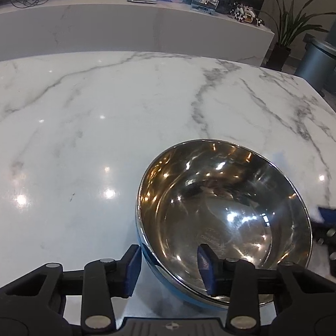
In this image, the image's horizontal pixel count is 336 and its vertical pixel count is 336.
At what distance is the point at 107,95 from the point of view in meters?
0.332

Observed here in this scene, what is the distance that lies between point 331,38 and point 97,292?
249.6cm

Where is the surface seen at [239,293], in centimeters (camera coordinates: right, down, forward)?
(2.3, 4.0, 7.0)

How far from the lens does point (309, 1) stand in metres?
1.190

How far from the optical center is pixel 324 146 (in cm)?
37.9

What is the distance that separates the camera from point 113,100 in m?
0.326

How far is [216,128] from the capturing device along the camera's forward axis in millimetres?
329

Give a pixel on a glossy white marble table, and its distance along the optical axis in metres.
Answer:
[67,143], 0.260 metres

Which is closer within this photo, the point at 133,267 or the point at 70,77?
the point at 133,267

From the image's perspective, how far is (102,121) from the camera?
0.965 ft

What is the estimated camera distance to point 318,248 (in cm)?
23.5

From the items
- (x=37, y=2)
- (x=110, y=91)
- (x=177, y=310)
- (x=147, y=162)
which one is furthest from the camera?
(x=37, y=2)

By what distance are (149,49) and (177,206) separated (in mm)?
1378

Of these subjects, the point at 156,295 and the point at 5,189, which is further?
the point at 5,189

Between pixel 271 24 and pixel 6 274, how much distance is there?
2006mm

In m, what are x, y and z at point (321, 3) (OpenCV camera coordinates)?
(1.212, -1.365, 1.372)

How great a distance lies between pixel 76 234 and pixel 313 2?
2.145 meters

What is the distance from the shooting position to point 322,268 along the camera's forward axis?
0.218 metres
